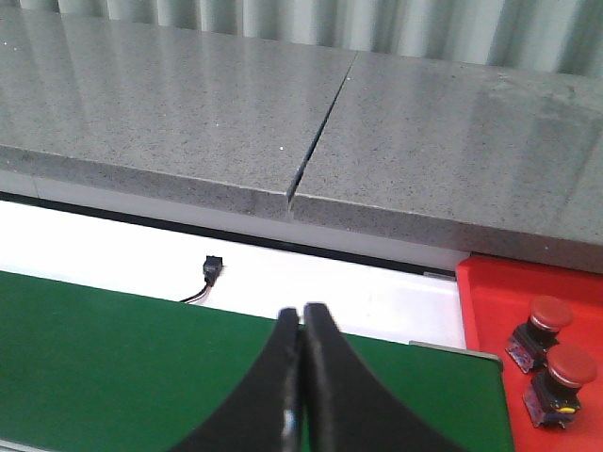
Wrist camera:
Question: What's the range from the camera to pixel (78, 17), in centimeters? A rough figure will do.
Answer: 112 cm, roughly.

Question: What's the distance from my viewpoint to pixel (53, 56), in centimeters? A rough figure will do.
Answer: About 88 cm from the camera.

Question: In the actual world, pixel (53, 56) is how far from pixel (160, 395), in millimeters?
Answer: My estimate is 765 mm.

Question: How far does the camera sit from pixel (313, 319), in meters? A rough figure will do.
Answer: Approximately 0.10 m.

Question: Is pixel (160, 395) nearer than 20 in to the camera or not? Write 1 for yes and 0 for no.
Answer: 1

